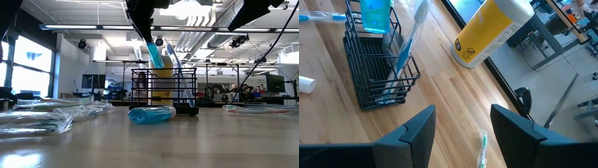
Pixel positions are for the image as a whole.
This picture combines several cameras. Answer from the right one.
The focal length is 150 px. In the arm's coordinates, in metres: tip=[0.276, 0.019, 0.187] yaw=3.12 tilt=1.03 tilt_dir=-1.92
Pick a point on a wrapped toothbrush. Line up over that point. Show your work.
Wrapped toothbrush: pixel (405, 48)
Going straight down, the gripper lands at: (403, 151)
Error right in the image ≈ -0.045 m
Error up in the image ≈ 0.116 m
Image right, in the arm's axes = (cos(yaw), sin(yaw)) = (cos(3.12), sin(3.12)) = (-1.000, 0.022)
Image up, in the arm's axes = (-sin(yaw), cos(yaw)) = (-0.022, -1.000)
Move = error right * image right + error up * image up = -0.045 * (-1.000, 0.022) + 0.116 * (-0.022, -1.000) = (0.042, -0.117) m
Target = tip + move = (0.276, 0.019) + (0.042, -0.117) = (0.318, -0.098) m
Distance to move = sqrt(0.042^2 + (-0.117)^2) = 0.124 m
Lined up to begin with (within 0.02 m)? 0.124 >= 0.02, so no
